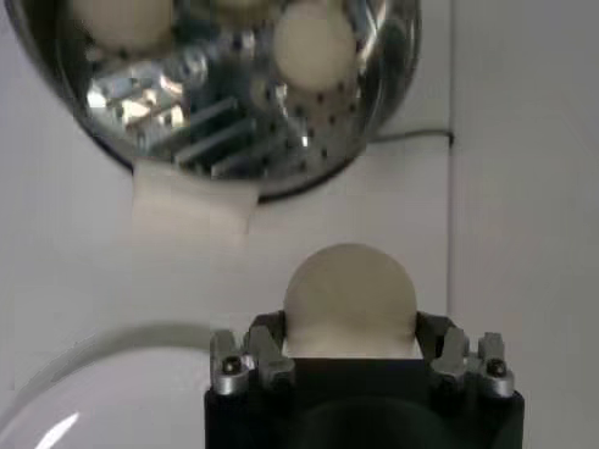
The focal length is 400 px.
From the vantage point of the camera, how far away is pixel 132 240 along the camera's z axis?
1.525ft

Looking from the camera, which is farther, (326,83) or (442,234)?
(442,234)

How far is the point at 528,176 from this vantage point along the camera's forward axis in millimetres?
572

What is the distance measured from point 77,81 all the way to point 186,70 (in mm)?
85

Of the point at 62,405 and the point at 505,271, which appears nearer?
the point at 62,405

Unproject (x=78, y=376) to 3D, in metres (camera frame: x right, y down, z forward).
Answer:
(-0.220, 0.152, 0.415)

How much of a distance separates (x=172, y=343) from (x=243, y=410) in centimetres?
34.9

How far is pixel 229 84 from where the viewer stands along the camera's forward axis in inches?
14.37

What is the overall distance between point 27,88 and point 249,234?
11.70 inches

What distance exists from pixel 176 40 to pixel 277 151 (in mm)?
131

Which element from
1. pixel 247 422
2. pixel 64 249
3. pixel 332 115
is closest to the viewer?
pixel 247 422

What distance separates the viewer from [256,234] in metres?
0.489

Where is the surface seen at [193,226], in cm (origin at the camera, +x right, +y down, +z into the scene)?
(-8.9, 0.2, 34.6)

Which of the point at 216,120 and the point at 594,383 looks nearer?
the point at 216,120

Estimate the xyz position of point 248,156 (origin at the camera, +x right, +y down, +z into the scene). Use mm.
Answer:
(-45, -60, 359)

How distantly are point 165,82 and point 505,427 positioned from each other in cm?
34.8

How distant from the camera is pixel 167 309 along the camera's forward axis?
18.12 inches

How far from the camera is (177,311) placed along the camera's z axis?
1.512 ft

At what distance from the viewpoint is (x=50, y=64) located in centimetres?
30.1

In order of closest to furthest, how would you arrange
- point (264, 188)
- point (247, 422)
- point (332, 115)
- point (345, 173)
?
point (247, 422) → point (264, 188) → point (332, 115) → point (345, 173)

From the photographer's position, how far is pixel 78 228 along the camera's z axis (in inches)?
18.04

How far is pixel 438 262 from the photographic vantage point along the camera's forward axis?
0.524 meters

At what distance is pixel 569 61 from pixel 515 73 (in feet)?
0.382
